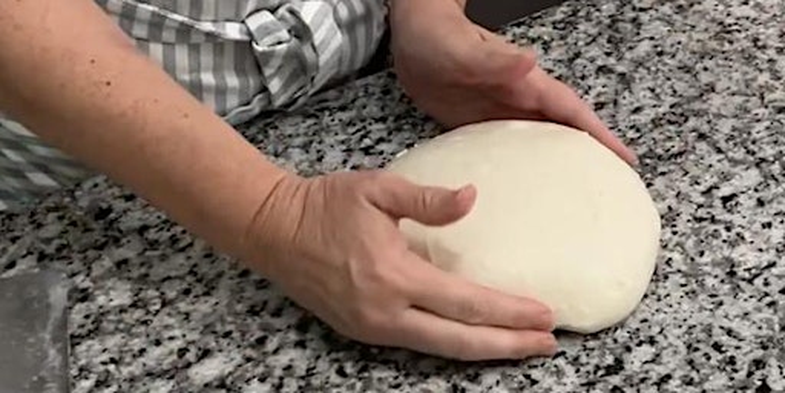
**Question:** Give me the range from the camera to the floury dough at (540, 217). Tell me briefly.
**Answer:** Seen from the camera, the floury dough at (540, 217) lies at a depth of 1.22 m.

